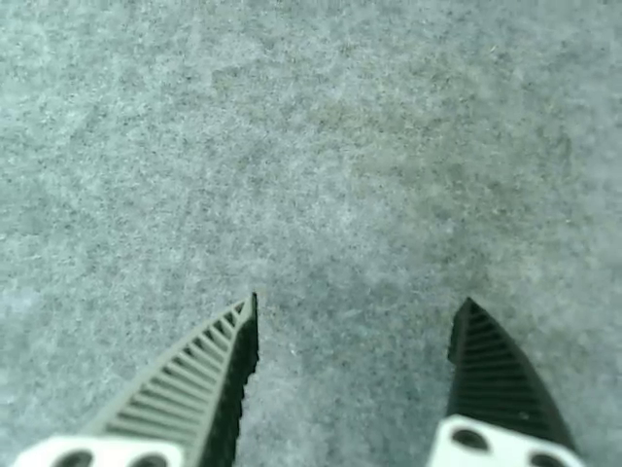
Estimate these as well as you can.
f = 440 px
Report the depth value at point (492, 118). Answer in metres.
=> 0.154 metres from the camera.
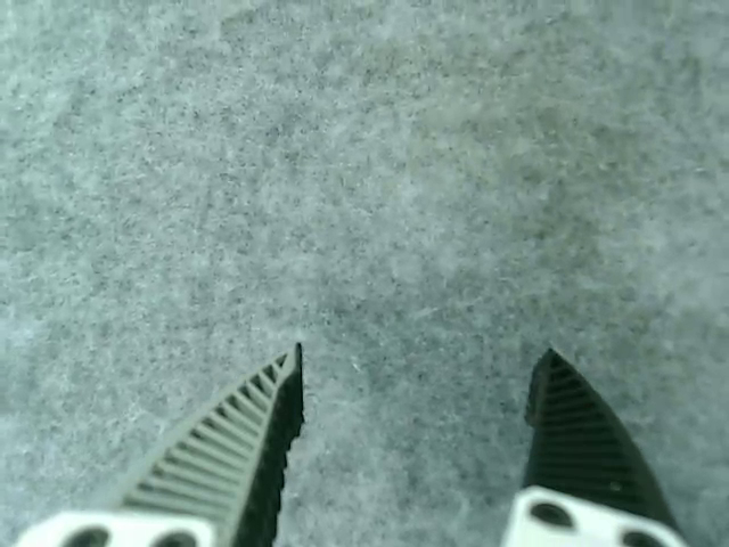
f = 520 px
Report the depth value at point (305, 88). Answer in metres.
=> 0.139 metres from the camera.
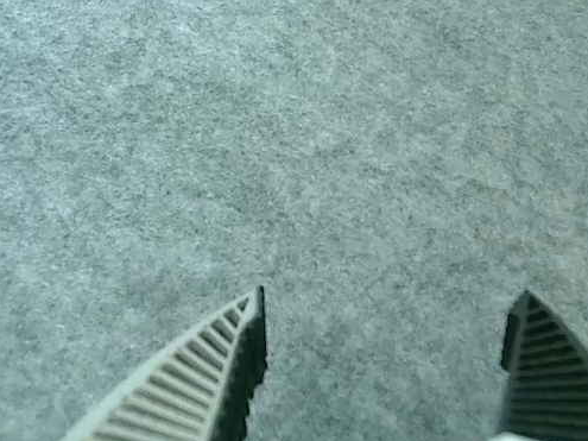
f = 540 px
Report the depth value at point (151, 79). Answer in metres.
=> 0.180 metres from the camera.
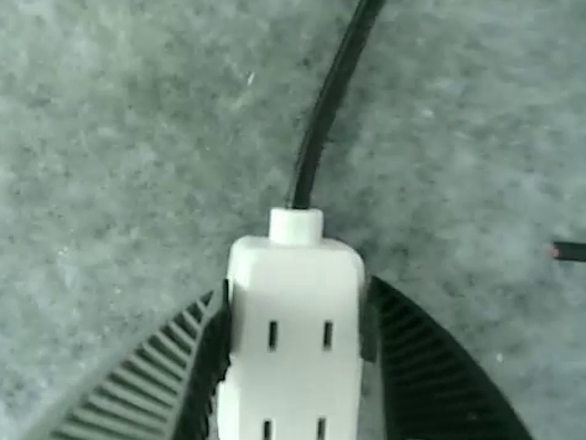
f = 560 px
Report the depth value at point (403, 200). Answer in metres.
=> 0.114 metres from the camera.
